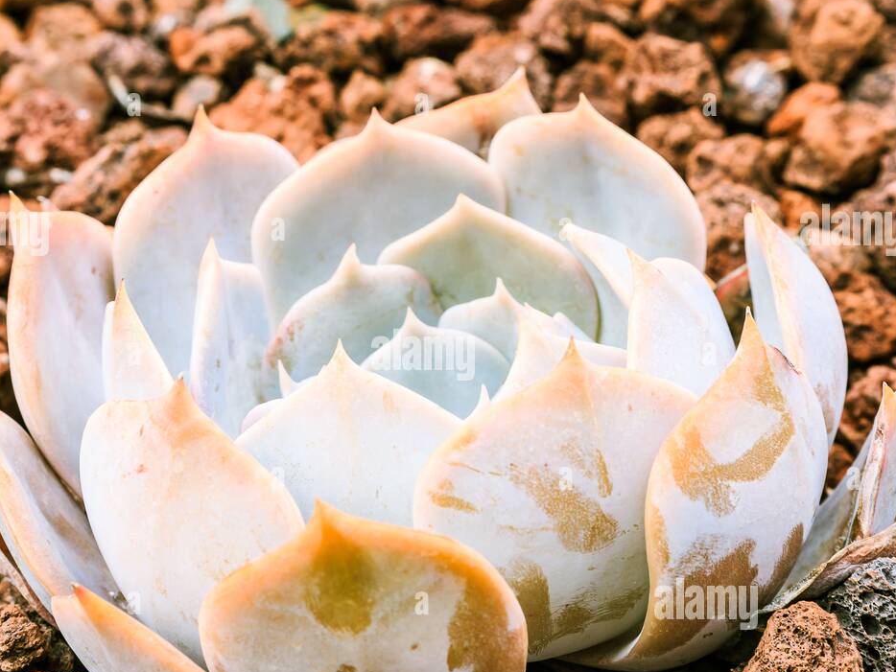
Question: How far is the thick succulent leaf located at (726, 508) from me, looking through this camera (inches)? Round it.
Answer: 10 inches

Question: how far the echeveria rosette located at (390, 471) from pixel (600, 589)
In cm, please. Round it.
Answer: 3 centimeters

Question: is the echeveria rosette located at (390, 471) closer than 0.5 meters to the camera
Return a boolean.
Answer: True

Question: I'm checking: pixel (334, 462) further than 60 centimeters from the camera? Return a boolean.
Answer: False

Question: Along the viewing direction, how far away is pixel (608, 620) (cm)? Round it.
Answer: 28 centimeters

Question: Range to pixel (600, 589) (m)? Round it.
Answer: 0.27 meters

